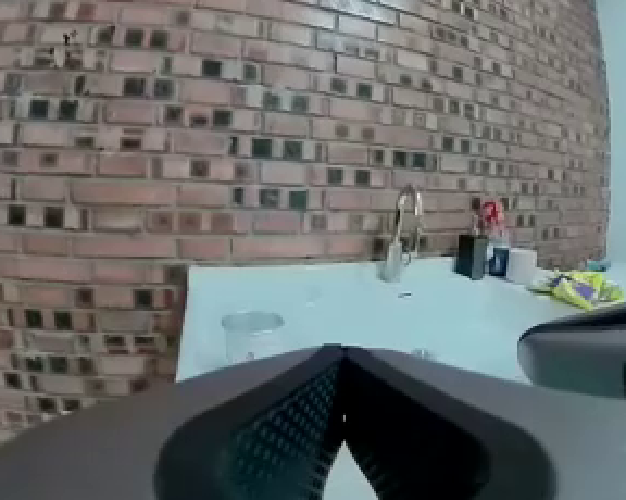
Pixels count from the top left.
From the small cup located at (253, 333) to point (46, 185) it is 616 mm.
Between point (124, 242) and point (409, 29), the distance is 969 mm.
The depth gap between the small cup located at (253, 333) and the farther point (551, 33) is 598 mm.
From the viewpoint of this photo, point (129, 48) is 616 mm away.
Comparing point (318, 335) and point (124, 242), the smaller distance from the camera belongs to point (318, 335).
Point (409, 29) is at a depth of 807 mm.
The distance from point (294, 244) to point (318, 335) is 295 mm.
